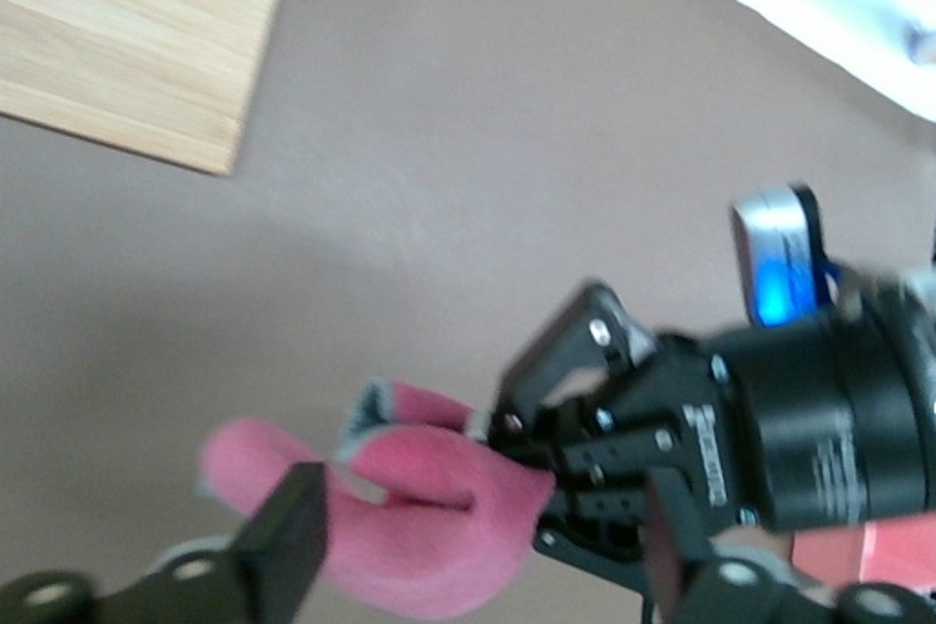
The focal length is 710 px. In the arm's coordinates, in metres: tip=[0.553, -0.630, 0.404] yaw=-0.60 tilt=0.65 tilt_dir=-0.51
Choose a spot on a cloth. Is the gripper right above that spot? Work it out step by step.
Cloth: at (436, 528)
Spot straight below the gripper: (377, 456)
Offset right in the picture ~ 0.010 m
Offset up in the picture ~ -0.018 m
Picture right, in the arm's axes = (cos(yaw), sin(yaw)) = (cos(-0.60), sin(-0.60)) = (0.825, -0.565)
Picture up, in the arm's axes = (-sin(yaw), cos(yaw)) = (0.565, 0.825)
Move = offset right * picture right + offset up * picture up = 0.010 * (0.825, -0.565) + (-0.018) * (0.565, 0.825) = (-0.002, -0.020) m
Goal = tip + move = (0.553, -0.630) + (-0.002, -0.020) = (0.551, -0.650) m
Distance to move = sqrt((-0.002)**2 + (-0.020)**2) = 0.02010 m
Lined up (within 0.02 m)? 0.02010 >= 0.02, so no
